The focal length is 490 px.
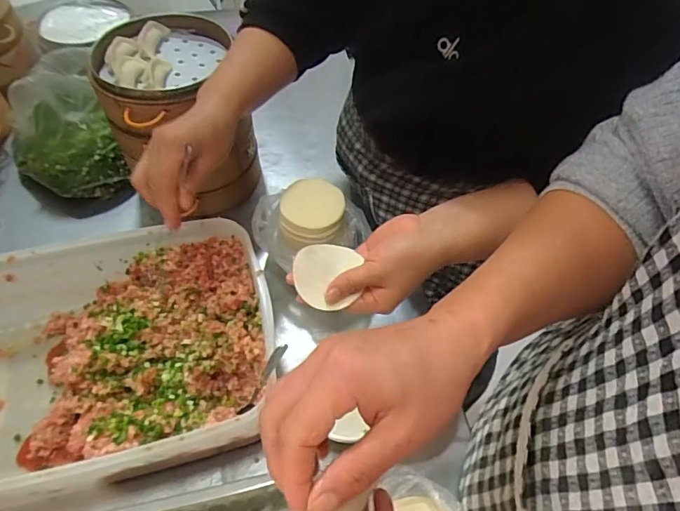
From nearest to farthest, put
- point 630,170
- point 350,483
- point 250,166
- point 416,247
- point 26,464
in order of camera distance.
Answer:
1. point 350,483
2. point 630,170
3. point 416,247
4. point 26,464
5. point 250,166

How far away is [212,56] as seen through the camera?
0.615 m

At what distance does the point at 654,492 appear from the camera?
230 millimetres

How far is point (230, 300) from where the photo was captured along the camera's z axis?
0.526m

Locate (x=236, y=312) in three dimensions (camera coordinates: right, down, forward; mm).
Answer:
(-111, 61, 529)

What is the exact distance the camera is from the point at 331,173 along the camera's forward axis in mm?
778

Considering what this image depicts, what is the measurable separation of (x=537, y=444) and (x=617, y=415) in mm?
79

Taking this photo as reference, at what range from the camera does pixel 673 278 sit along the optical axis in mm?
242

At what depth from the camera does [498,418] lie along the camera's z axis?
0.403 metres

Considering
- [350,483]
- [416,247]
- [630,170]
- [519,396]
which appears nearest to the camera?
[350,483]

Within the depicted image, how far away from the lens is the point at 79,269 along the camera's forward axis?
56.0 cm

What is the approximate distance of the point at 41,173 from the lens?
0.662 metres

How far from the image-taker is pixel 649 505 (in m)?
0.231

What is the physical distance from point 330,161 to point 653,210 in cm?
52.6

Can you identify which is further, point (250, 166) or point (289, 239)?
point (250, 166)

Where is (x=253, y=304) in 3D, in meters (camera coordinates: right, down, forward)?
(-0.093, 0.053, 0.530)

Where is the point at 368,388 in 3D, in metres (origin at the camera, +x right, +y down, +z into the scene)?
(0.015, 0.068, 0.253)

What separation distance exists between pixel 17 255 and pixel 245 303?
244mm

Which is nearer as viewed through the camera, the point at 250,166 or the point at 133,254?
the point at 133,254

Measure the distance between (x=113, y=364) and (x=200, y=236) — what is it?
0.167 metres

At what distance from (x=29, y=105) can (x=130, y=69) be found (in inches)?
6.54

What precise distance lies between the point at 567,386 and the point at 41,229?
0.664 meters

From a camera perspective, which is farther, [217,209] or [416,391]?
[217,209]
